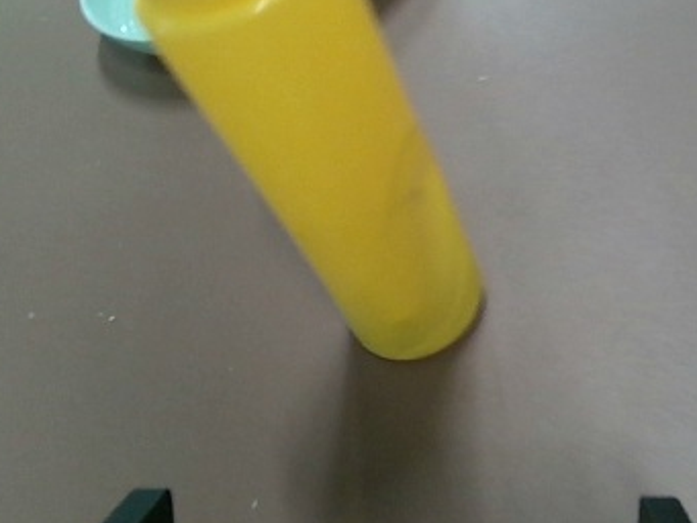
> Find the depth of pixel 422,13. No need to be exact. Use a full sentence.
The range from the camera to pixel 422,13 is 37cm.
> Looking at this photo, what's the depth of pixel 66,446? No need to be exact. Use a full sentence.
In this image, the depth of pixel 66,446 is roughly 29cm.
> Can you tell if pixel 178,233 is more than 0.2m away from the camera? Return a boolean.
True
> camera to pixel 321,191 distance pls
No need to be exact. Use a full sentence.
The camera is separated from pixel 321,191 by 20cm.
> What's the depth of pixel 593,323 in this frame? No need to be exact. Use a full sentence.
In camera coordinates, pixel 593,323 has a depth of 24cm.
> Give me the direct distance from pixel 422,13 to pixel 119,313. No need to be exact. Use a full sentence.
Going straight from pixel 422,13 to pixel 119,313 covers 19cm.
